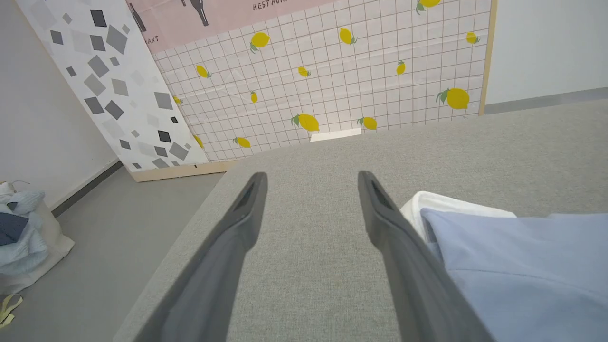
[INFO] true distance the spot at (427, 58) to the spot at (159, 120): 118.2cm
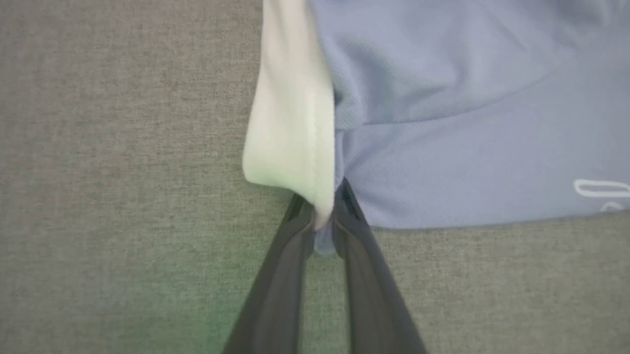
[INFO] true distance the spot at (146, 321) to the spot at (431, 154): 13.1cm
